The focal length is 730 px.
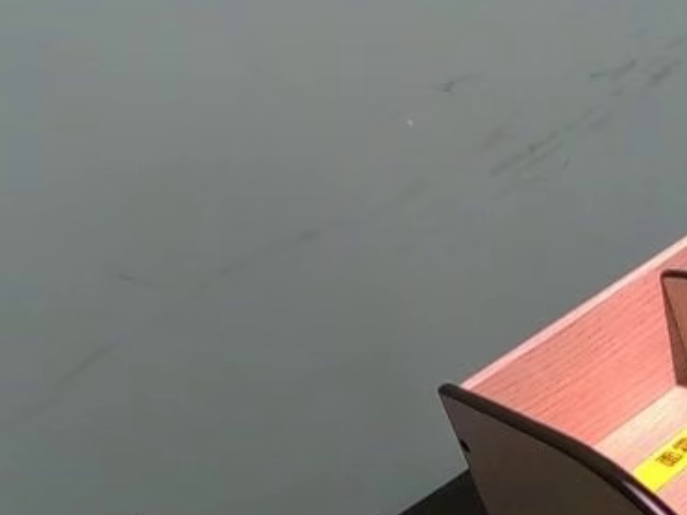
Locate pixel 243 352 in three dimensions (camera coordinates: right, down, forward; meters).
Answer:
(-0.055, 0.052, 0.404)

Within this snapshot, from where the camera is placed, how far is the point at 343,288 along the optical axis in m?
0.414

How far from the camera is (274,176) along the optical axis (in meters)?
0.388

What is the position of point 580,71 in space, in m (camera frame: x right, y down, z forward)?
(0.141, -0.110, 0.429)

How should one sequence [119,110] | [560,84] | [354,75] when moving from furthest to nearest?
[560,84] > [354,75] > [119,110]

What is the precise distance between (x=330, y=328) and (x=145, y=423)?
113mm

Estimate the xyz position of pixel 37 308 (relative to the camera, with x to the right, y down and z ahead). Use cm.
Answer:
(-15.4, 2.6, 36.6)

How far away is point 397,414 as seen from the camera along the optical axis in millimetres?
441

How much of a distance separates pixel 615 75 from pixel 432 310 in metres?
0.180

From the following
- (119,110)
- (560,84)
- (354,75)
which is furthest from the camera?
(560,84)

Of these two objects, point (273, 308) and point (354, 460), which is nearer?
point (273, 308)

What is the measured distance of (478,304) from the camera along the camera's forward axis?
44.2cm

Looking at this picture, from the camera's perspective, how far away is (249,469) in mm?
421

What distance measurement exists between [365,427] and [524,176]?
0.176 meters

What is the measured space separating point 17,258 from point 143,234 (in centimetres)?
6.1

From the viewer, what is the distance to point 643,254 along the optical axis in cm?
47.2

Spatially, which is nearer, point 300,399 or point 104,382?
point 104,382

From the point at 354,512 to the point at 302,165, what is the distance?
21.2 cm

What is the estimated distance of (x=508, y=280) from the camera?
0.444m

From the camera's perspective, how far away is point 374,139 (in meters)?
0.400

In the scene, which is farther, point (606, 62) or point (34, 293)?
point (606, 62)

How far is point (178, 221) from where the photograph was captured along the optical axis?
378 millimetres

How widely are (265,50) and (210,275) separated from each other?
12.1cm
